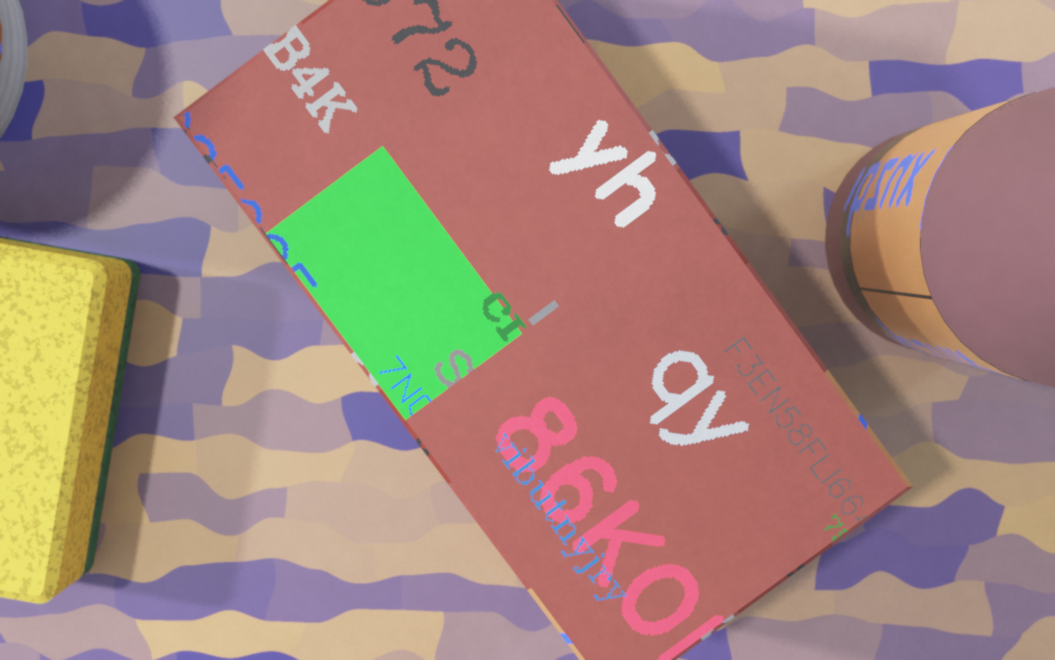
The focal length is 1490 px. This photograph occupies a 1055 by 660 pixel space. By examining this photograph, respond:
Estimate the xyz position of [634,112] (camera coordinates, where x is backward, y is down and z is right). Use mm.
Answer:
(-232, -34, 17)

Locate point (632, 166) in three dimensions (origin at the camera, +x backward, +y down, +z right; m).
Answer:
(-0.233, -0.026, 0.016)

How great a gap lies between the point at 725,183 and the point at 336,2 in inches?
4.16

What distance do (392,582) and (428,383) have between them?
0.09 metres

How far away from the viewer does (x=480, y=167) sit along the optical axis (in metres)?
0.23

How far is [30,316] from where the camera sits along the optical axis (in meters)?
0.28

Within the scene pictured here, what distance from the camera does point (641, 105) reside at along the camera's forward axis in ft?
1.00

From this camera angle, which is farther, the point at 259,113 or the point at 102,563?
the point at 102,563

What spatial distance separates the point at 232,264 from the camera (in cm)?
30.8

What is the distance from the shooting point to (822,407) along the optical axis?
235 mm

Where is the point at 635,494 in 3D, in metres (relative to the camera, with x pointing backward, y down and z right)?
(-0.236, 0.026, 0.017)

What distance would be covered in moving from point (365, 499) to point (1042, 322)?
0.498 ft

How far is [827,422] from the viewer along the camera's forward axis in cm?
23.5

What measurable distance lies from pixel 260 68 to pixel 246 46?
0.08 meters

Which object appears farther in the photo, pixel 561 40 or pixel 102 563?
pixel 102 563

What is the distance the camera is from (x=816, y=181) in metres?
0.31

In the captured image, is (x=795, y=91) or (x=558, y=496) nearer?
(x=558, y=496)

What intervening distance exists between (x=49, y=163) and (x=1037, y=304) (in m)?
0.20

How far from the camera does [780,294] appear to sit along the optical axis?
0.31 metres

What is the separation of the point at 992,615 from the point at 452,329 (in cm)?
14.7

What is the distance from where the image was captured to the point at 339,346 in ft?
1.01
